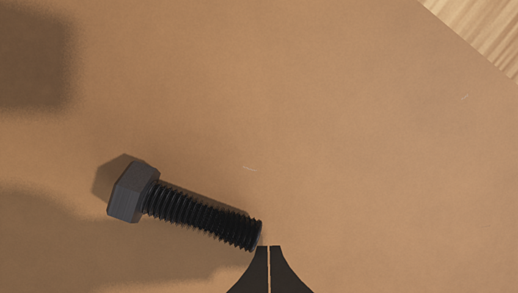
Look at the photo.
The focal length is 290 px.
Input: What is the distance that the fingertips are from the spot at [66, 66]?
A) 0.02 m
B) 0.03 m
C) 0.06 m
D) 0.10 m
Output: D) 0.10 m
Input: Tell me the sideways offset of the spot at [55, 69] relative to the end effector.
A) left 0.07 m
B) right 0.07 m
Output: A) left 0.07 m
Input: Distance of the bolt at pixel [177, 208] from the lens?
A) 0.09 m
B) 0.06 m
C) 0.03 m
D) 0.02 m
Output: A) 0.09 m
